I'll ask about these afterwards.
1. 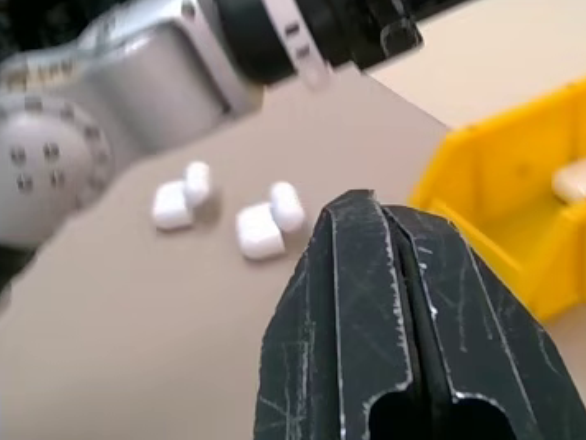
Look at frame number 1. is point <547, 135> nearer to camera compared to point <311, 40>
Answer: No
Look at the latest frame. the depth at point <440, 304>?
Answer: 0.067 m
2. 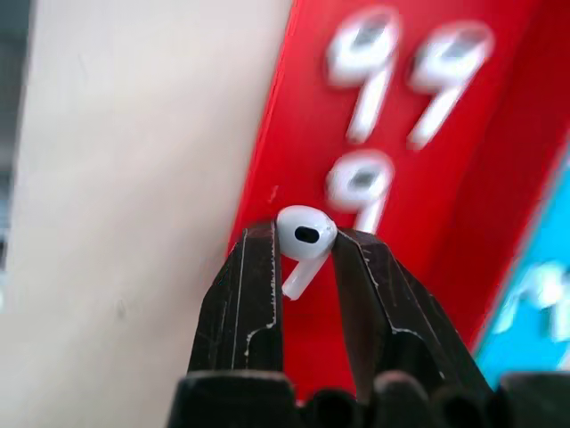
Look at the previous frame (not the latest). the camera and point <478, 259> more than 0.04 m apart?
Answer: Yes
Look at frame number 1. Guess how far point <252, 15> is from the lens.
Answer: 0.243 m
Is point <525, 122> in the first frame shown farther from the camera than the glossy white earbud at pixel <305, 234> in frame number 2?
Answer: Yes
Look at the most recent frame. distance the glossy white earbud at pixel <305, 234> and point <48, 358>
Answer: 0.098 m
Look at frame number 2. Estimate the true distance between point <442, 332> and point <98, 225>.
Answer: 0.098 m
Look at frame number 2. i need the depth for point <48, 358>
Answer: 0.119 m
